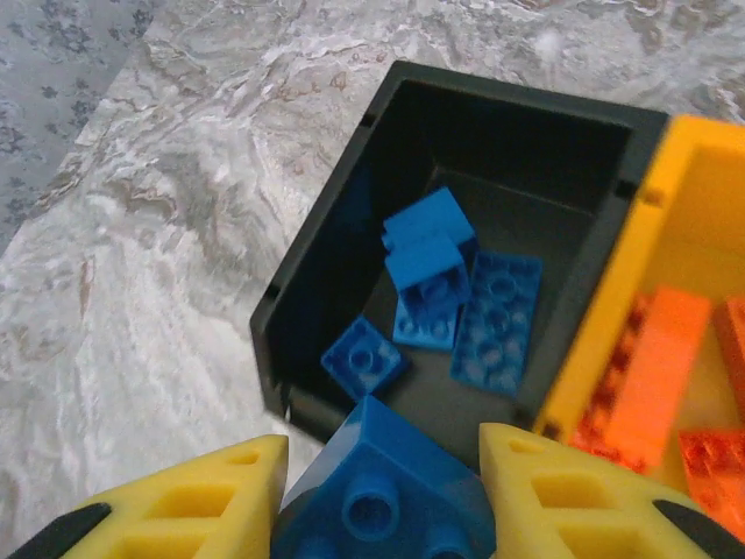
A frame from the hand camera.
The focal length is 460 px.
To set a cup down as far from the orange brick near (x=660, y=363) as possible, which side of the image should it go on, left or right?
left
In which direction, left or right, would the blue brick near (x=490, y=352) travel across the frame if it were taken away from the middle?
right
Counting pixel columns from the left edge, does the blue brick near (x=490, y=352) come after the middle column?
yes
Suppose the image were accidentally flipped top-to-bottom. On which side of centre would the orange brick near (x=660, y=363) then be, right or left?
right
